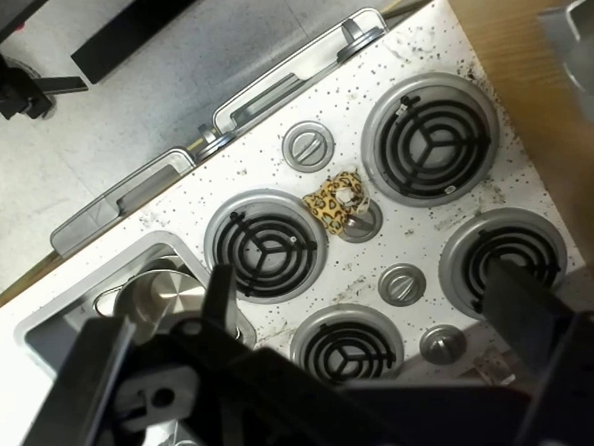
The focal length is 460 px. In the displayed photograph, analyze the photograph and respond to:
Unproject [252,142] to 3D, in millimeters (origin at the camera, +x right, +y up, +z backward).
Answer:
(-45, 81, -466)

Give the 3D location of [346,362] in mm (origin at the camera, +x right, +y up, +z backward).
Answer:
(58, -163, -541)

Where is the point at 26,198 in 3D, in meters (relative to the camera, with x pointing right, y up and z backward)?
(-0.641, 0.058, -1.089)

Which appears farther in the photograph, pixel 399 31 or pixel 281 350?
pixel 399 31

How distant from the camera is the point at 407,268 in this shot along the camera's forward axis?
1.656ft

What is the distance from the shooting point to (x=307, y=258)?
1.630 ft

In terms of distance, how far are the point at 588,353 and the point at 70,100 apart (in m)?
1.110

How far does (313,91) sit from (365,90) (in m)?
0.049

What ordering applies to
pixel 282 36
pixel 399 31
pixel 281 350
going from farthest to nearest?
pixel 282 36 > pixel 399 31 > pixel 281 350

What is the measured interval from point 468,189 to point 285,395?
41.7cm

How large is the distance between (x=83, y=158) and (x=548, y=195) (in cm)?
94.8

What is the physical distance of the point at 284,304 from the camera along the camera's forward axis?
20.54 inches

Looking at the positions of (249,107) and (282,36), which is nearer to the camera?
(249,107)

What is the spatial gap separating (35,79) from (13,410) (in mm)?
647

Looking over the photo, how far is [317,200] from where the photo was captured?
18.79 inches

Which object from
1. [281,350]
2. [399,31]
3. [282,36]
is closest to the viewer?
[281,350]

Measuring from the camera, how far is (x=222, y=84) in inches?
38.46

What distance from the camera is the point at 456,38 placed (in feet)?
1.350

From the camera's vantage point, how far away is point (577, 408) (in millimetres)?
81

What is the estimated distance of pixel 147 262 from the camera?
0.514 m

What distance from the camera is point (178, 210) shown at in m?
0.493

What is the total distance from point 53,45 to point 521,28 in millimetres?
965

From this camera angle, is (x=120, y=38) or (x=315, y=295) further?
(x=120, y=38)
